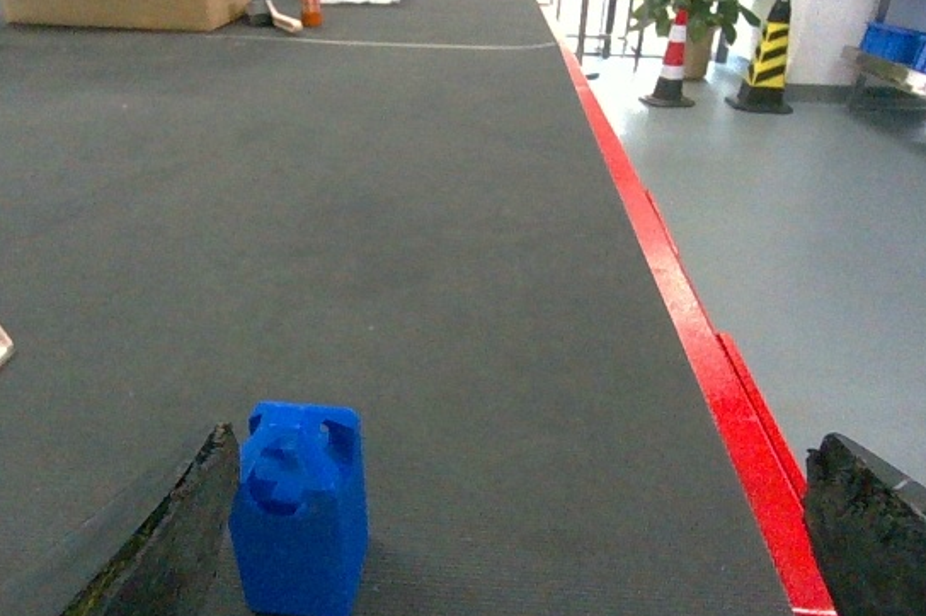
how far sideways is the red edge strip at [768, 473] from the tool tip
(in centimeters) No need to be exact. right 17 centimeters
I want to know how far the red edge strip at [768, 473] is from the camera. (in centimeters) No need to be exact. about 37 centimeters
Teleop check: in the wrist view, should I jog up or down to line up with the red edge strip at [768, 473], and how far in centimeters? No need to be exact. down 21 centimeters
